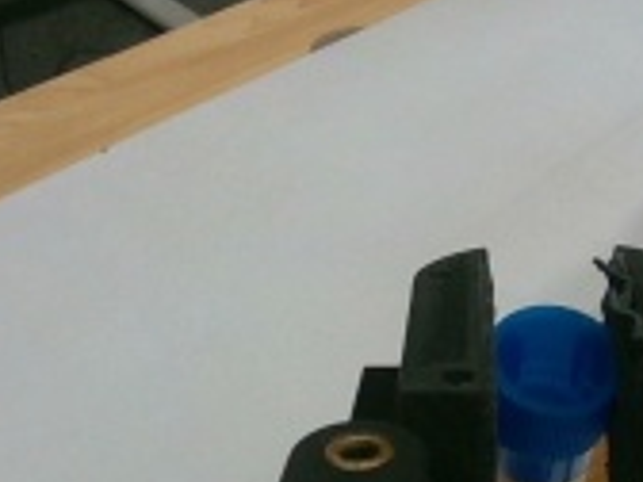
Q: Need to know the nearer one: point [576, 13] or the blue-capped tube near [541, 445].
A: blue-capped tube near [541, 445]
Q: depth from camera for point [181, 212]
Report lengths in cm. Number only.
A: 31.8
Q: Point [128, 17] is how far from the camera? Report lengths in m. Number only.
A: 1.822
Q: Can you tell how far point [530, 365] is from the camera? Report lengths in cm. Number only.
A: 8.9
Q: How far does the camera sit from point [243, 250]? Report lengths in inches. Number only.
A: 11.8
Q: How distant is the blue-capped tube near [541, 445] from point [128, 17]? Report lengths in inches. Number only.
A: 72.6
